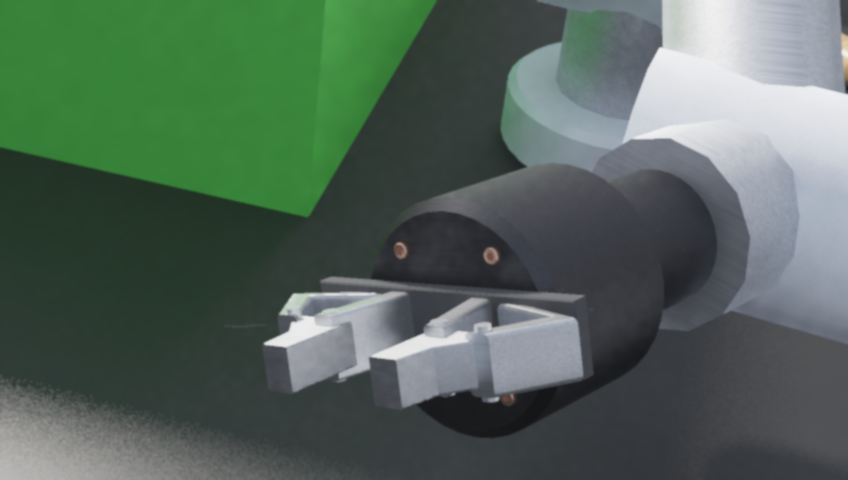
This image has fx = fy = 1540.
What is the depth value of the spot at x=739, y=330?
0.696 meters
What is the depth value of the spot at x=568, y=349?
0.407 meters
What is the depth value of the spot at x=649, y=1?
0.730 meters
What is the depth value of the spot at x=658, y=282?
0.468 meters
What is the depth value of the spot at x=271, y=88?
0.702 meters
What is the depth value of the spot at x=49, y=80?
0.729 meters
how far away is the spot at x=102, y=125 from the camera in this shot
0.735 meters
